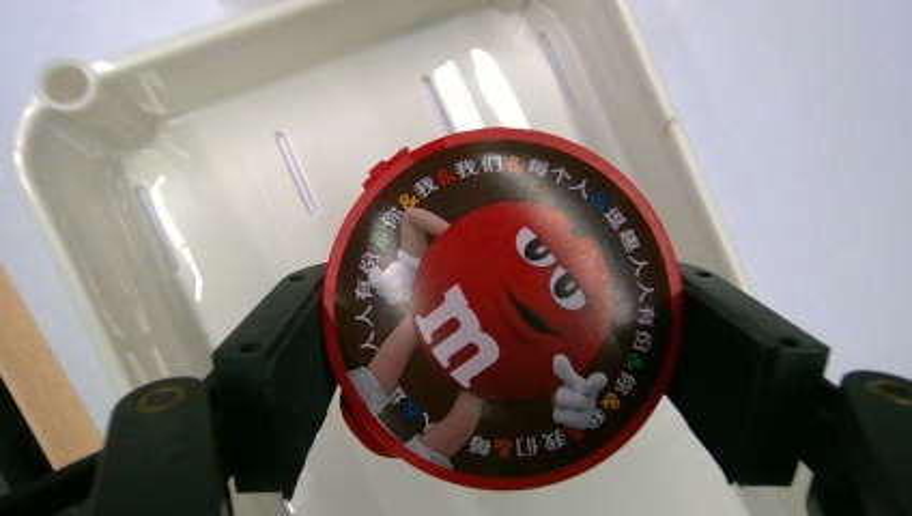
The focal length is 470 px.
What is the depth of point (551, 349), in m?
0.080
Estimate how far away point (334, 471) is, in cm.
18.2
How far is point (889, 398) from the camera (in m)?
0.061
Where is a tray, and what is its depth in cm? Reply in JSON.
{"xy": [201, 147], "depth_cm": 18.0}
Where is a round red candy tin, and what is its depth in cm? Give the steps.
Location: (502, 295)
Endpoints: (503, 130), (503, 489)
Size in pixels = 489 - 130 = 359 px
Real size ≈ 6.2 cm
Distance from the camera = focal length · real size / size in pixels = 470 · 6.2 / 359 = 8.1 cm
